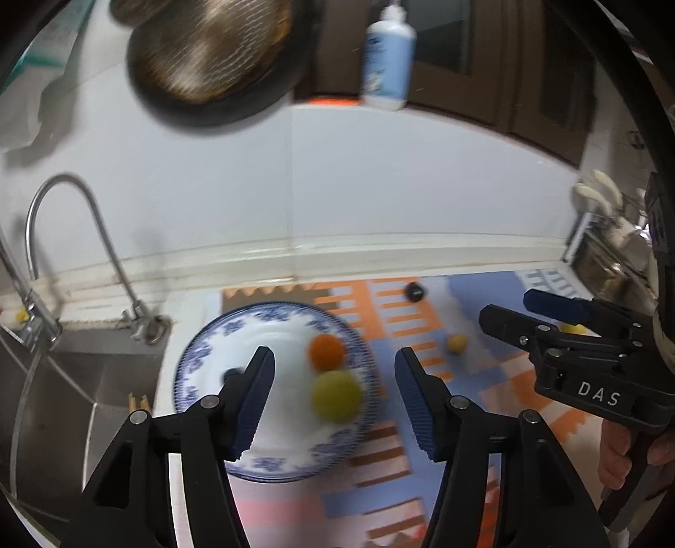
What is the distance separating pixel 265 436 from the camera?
207 millimetres

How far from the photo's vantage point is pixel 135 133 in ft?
0.67

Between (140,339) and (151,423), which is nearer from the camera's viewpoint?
(151,423)

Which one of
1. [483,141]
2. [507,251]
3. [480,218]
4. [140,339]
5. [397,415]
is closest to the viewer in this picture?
[397,415]

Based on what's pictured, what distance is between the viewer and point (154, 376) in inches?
10.09

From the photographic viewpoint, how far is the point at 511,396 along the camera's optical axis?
241 millimetres

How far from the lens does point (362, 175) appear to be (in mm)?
316

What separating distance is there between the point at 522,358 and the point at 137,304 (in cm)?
52.4

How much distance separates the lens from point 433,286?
0.39m

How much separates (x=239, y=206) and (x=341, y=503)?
1.150 ft

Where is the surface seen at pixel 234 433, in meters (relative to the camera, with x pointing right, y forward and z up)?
(-0.031, 0.066, -0.045)

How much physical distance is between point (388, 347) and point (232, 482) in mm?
227

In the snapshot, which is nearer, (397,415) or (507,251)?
(397,415)

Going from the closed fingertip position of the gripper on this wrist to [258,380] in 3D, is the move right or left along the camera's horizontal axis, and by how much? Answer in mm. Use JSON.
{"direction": "left", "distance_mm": 30}

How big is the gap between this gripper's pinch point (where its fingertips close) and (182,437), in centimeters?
8.7

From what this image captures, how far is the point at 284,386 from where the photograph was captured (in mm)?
250

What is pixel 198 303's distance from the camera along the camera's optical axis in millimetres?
336

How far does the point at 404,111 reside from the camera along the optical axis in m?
0.28

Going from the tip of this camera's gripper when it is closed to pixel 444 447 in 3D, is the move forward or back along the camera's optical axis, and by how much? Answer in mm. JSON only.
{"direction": "back", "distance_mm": 70}

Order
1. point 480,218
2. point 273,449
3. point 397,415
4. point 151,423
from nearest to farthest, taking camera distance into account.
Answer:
point 151,423, point 273,449, point 397,415, point 480,218

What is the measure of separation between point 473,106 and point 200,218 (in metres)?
0.47

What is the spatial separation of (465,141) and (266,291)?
0.36 metres

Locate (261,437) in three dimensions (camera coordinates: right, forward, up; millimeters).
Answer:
(-68, 205, -141)

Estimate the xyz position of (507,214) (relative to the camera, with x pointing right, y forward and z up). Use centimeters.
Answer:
(33.0, 40.0, 13.7)

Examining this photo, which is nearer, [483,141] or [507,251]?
[483,141]

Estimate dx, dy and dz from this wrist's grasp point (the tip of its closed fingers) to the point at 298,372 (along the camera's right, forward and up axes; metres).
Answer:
(-0.037, 0.134, -0.056)

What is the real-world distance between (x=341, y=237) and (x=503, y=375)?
0.30 metres
